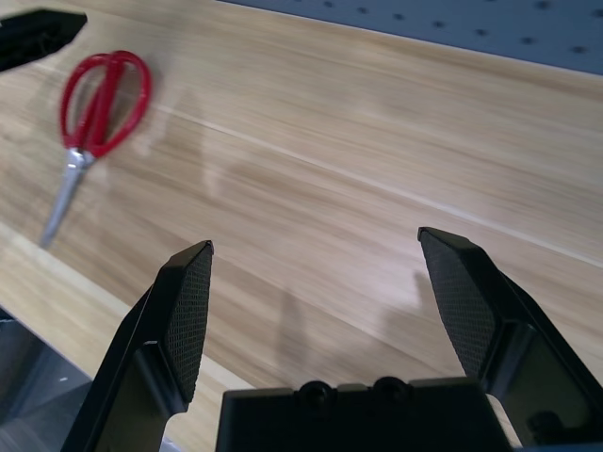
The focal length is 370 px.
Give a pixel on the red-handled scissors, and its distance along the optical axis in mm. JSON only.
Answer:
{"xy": [93, 112], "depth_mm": 300}

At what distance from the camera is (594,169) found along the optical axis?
0.687 feet

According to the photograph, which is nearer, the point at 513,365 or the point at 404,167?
the point at 513,365

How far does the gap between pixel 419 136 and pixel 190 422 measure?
23.3 cm

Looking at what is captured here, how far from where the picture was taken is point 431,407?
0.200 ft

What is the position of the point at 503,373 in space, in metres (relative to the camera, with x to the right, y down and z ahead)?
(0.047, 0.034, 0.084)

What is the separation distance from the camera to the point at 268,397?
2.53 inches

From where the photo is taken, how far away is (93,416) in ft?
0.213

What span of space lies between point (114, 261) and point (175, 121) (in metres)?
0.118

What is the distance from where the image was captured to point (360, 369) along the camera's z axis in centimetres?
21.6

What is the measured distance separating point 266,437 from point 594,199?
0.760ft

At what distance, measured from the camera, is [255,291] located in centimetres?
24.2

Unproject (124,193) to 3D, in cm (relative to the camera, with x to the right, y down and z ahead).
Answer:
(-13.4, -2.5, 28.7)

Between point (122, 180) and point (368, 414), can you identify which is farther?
point (122, 180)

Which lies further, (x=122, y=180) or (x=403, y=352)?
(x=122, y=180)

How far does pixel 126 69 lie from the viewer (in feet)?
1.056

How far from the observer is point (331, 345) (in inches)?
8.77

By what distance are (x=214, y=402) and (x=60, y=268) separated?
0.160 metres
